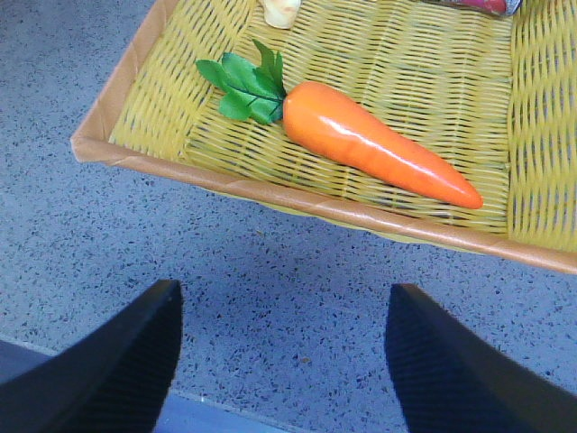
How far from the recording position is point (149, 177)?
30.7 cm

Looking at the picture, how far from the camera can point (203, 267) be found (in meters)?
0.279

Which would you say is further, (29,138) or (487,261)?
(29,138)

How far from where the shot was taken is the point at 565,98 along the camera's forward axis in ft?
0.961

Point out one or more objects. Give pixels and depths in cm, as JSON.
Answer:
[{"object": "carrot", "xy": [370, 139], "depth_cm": 27.6}]

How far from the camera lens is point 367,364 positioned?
10.04 inches

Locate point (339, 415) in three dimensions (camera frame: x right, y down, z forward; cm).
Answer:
(2.9, 11.3, 24.2)

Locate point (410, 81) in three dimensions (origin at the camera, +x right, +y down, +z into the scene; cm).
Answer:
(9.5, -9.4, 33.9)

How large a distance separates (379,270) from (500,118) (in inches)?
5.99

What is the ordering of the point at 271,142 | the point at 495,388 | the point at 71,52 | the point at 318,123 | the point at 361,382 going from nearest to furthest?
the point at 495,388 < the point at 361,382 < the point at 318,123 < the point at 271,142 < the point at 71,52

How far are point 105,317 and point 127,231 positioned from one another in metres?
0.055

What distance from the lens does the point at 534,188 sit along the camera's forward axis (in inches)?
10.94

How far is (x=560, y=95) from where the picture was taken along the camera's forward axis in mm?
298

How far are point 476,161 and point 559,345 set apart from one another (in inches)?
4.90

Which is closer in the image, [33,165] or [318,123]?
[318,123]

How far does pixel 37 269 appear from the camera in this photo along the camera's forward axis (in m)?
0.276

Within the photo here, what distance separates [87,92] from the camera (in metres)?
0.332

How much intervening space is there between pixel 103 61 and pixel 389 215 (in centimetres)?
25.9
